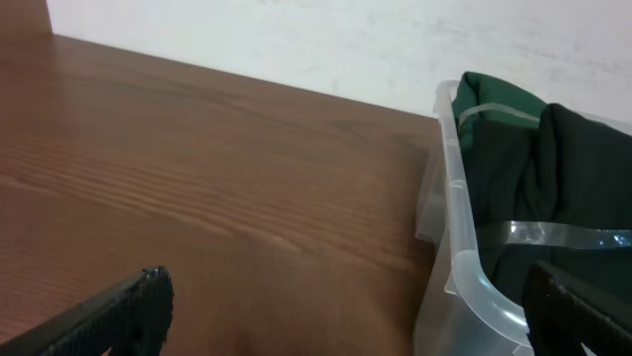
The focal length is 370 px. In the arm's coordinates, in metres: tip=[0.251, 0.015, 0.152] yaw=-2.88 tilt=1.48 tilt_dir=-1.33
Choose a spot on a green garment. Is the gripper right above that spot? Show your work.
Green garment: at (485, 89)
Where the gripper would land: below the picture
Gap right in the picture: about 0.135 m
Gap up in the picture: about 0.243 m
Picture right, in the arm's axes = (cos(yaw), sin(yaw)) = (cos(-2.88), sin(-2.88)) = (-0.966, -0.259)
Picture up, in the arm's axes = (-sin(yaw), cos(yaw)) = (0.259, -0.966)
Move = gap right * picture right + gap up * picture up = 0.135 * (-0.966, -0.259) + 0.243 * (0.259, -0.966) = (-0.067, -0.270) m
Target = tip + move = (0.251, 0.015) + (-0.067, -0.270) = (0.184, -0.255) m
Distance to move = sqrt((-0.067)^2 + (-0.270)^2) = 0.278 m
Lined up (within 0.02 m)? 0.278 >= 0.02, so no
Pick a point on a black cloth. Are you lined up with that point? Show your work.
Black cloth: at (579, 174)
Where the gripper would land: below the picture
Gap right in the picture: about 0.145 m
Gap up in the picture: about 0.112 m
Picture right, in the arm's axes = (cos(yaw), sin(yaw)) = (cos(-2.88), sin(-2.88)) = (-0.966, -0.259)
Picture up, in the arm's axes = (-sin(yaw), cos(yaw)) = (0.259, -0.966)
Move = gap right * picture right + gap up * picture up = 0.145 * (-0.966, -0.259) + 0.112 * (0.259, -0.966) = (-0.111, -0.146) m
Target = tip + move = (0.251, 0.015) + (-0.111, -0.146) = (0.140, -0.131) m
Distance to move = sqrt((-0.111)^2 + (-0.146)^2) = 0.183 m
Lined up (within 0.02 m)? 0.183 >= 0.02, so no
